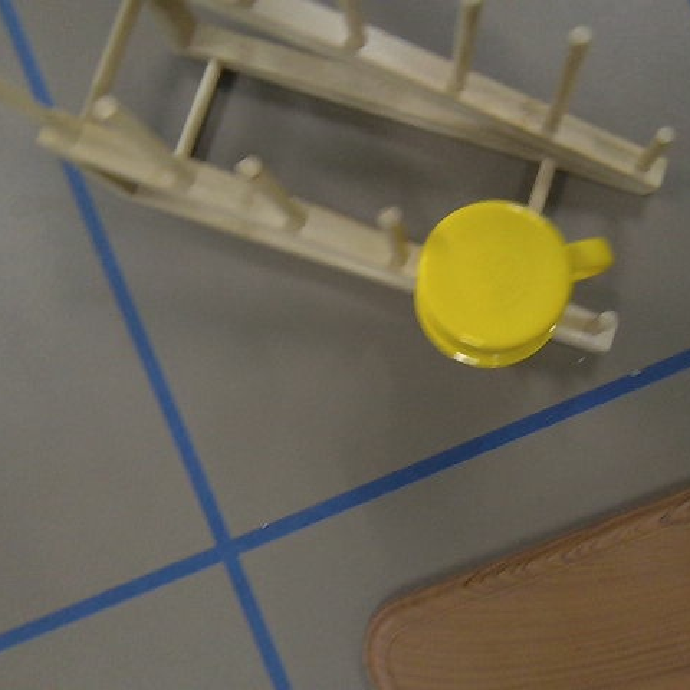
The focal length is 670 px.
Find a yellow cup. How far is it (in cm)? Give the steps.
Location: (498, 269)
Endpoints: (438, 348), (545, 218)
Size in the image = √((545 − 438)² + (348 − 218)²) = 168 px
Actual size ≈ 7.7 cm
Depth = focal length × actual size / size in the image = 670 × 7.7 / 168 = 30.7 cm
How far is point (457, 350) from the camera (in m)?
0.310
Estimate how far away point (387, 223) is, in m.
0.275
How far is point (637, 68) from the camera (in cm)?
40.0
